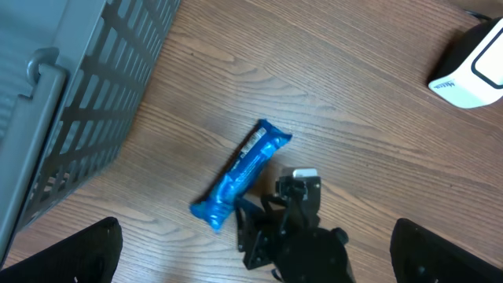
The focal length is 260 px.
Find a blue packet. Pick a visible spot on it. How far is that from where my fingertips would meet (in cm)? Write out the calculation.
Where the fingertips would meet: at (249, 232), depth ≈ 9.5 cm
Blue packet: at (269, 138), depth ≈ 37.5 cm
Ahead = object depth − fingertip depth = 37.5 − 9.5 = 28.0 cm
Right of the fingertips ≈ 2.7 cm
Down from the fingertips ≈ -3.8 cm
Distance = √(ahead² + right² + down²) = √(28.0² + 2.7² + (-3.8)²) = 28.4 cm
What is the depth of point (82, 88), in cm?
16.7
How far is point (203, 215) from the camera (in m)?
0.396
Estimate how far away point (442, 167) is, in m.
0.463
